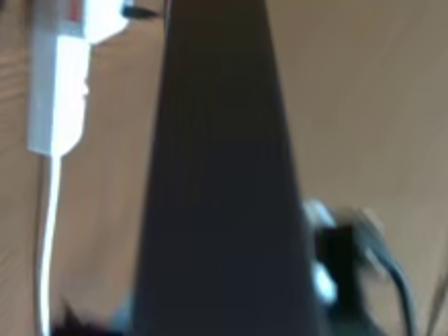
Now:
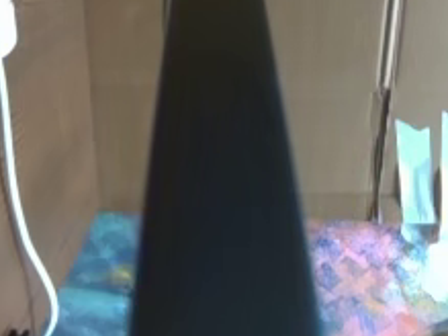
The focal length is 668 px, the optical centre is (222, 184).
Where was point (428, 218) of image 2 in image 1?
out of view
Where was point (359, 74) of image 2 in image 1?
[436, 209]
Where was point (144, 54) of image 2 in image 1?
hidden
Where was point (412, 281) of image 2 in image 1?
out of view
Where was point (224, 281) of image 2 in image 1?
on the gripper
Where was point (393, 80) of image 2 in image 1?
out of view
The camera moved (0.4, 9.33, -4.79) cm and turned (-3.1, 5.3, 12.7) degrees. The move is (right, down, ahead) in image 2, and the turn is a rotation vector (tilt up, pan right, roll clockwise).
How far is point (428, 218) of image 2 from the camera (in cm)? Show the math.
Match in image 1: out of view, so can't triangulate
Estimated depth ≈ 104.8 cm
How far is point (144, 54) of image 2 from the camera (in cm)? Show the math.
Match in image 1: hidden, so can't triangulate
Estimated depth ≈ 96.2 cm
